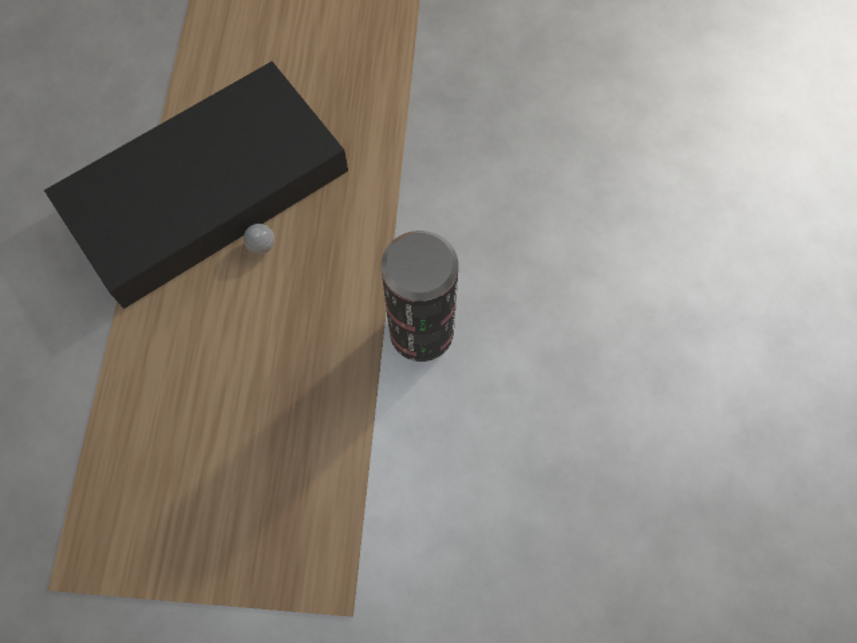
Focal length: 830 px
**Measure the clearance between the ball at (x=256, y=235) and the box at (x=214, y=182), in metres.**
Around 0.005 m.

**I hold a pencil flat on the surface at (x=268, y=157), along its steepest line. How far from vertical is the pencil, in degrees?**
Around 90°.

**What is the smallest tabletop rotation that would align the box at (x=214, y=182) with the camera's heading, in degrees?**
Around 54°.

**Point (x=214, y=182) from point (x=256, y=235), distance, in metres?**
Around 0.058 m.

